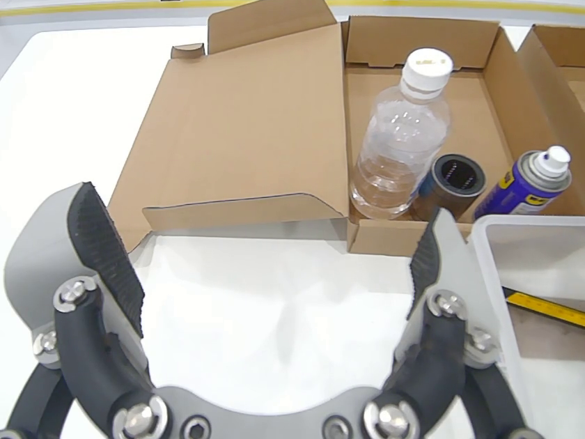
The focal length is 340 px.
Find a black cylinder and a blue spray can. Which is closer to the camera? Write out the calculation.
Black cylinder: at (457, 178), depth ≈ 32.2 cm
Blue spray can: at (527, 182), depth ≈ 27.8 cm
Depths: 27.8 < 32.2
Closer to the camera: blue spray can
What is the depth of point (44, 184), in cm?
41.3
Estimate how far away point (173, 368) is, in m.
0.298
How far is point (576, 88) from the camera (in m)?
0.459
